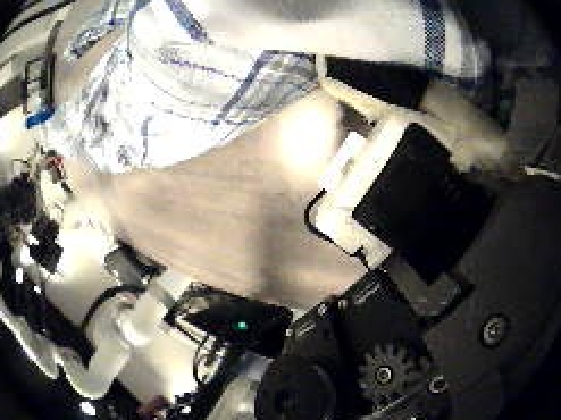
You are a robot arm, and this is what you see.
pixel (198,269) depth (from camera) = 33.8 cm.
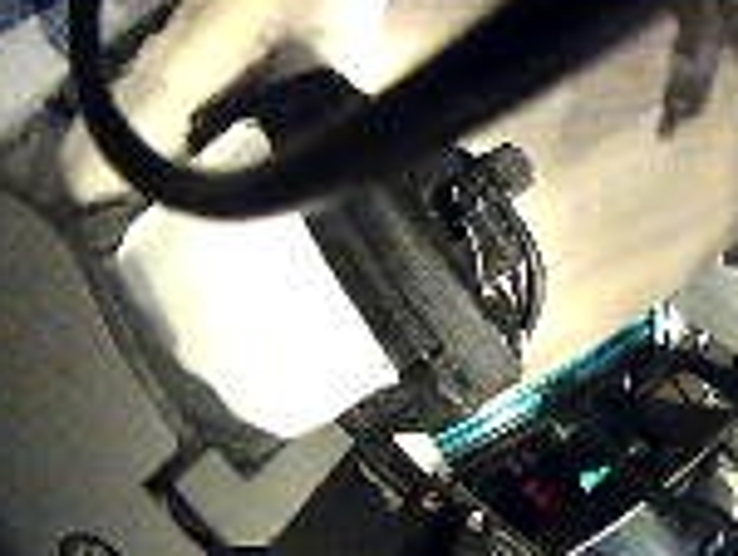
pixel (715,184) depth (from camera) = 21.3 cm.
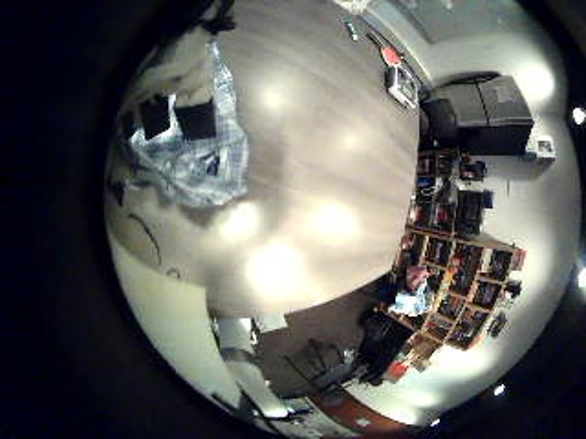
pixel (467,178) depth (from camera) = 144.0 cm.
